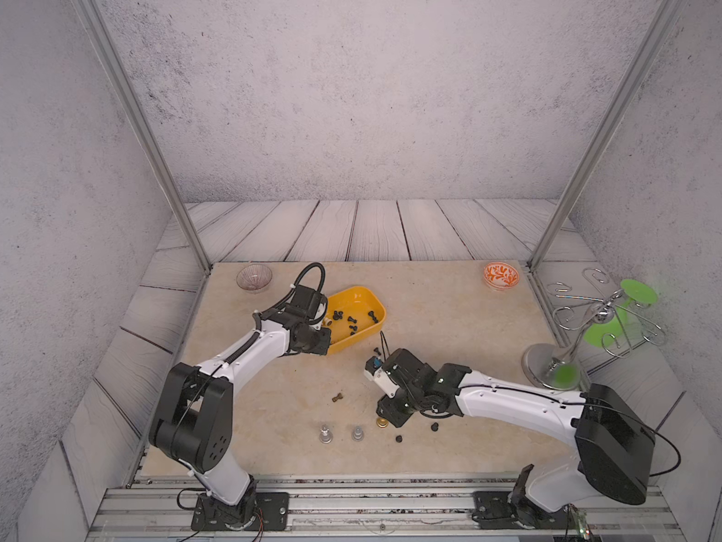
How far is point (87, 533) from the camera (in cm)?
72.2
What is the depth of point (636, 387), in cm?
83.5
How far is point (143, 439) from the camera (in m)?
0.898
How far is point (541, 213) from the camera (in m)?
1.117
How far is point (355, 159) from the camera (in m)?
0.985
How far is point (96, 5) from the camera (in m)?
0.714
